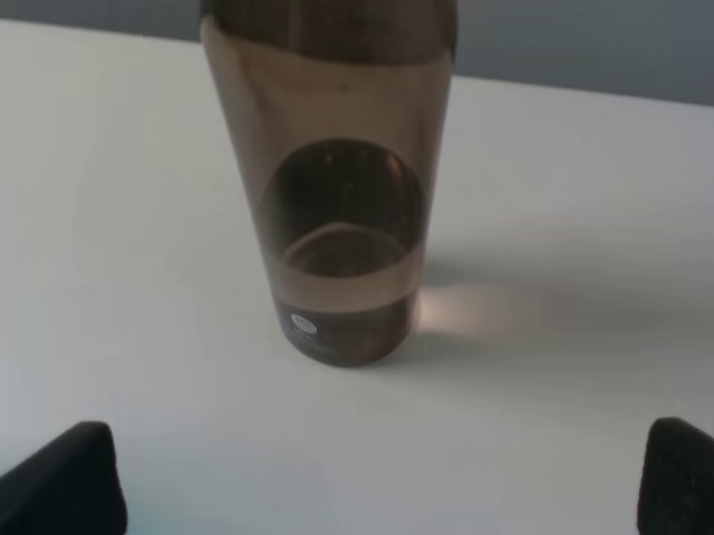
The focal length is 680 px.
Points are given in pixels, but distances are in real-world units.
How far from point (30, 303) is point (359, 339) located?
6.22 inches

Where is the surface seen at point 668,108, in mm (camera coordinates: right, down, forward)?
(190, -99, 421)

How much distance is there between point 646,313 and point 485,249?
82 mm

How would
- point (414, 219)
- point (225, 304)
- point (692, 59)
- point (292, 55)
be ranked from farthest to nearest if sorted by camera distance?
point (692, 59), point (225, 304), point (414, 219), point (292, 55)

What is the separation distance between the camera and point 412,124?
0.191 meters

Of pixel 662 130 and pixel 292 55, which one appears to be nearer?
pixel 292 55

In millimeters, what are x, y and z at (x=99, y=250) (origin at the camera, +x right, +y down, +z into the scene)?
(-129, -9, 339)

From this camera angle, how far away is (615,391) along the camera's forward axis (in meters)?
0.304

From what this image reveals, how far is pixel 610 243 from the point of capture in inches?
13.81

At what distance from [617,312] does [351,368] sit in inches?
5.12

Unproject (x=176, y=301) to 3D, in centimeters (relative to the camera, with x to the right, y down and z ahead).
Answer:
(-8.7, 1.5, 32.6)

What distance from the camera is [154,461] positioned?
284 mm

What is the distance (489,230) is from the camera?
0.357 metres

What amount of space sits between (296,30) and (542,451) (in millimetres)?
206

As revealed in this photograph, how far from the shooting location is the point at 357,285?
25.4cm

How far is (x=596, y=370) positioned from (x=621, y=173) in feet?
0.425

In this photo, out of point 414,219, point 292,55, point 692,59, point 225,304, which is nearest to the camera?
point 292,55

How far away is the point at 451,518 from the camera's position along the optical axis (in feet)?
0.899

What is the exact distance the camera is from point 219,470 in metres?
0.283

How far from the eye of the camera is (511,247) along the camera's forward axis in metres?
0.350

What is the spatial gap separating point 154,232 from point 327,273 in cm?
13.9
